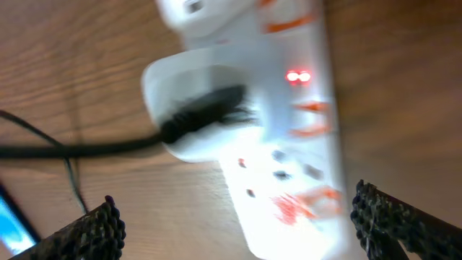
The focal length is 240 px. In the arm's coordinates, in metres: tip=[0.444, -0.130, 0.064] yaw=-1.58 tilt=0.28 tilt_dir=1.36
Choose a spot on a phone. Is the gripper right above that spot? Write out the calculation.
Phone: pixel (19, 237)
Going straight down, the gripper lands at: (252, 158)
Gap right in the image ≈ -0.311 m
Gap up in the image ≈ -0.181 m
Image right, in the arm's axes = (cos(yaw), sin(yaw)) = (cos(-1.58), sin(-1.58)) = (-0.009, -1.000)
Image up, in the arm's axes = (-sin(yaw), cos(yaw)) = (1.000, -0.009)
Move = gap right * image right + gap up * image up = -0.311 * (-0.009, -1.000) + (-0.181) * (1.000, -0.009) = (-0.178, 0.313) m
New position = tip + move = (0.444, -0.130) + (-0.178, 0.313) = (0.266, 0.183) m
Length of the move = sqrt((-0.178)^2 + 0.313^2) = 0.360 m
Lined up (within 0.02 m)? 0.360 >= 0.02, so no
